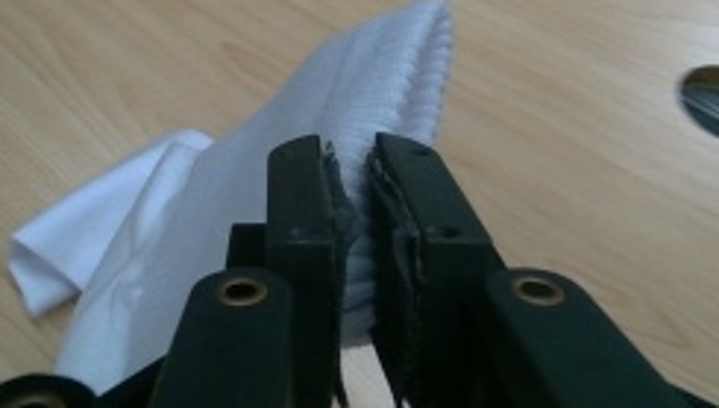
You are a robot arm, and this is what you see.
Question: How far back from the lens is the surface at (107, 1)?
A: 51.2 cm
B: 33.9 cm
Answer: B

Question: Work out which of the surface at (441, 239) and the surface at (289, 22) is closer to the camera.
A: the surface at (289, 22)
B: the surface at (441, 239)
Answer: B

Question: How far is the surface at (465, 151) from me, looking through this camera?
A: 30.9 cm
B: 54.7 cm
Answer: A

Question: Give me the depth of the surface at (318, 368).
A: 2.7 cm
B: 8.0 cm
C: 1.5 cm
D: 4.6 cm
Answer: B

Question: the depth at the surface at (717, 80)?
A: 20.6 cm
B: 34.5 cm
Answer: B

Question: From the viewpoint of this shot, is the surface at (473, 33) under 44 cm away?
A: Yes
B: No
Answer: A

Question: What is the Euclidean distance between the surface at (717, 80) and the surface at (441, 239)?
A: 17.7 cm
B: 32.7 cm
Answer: B

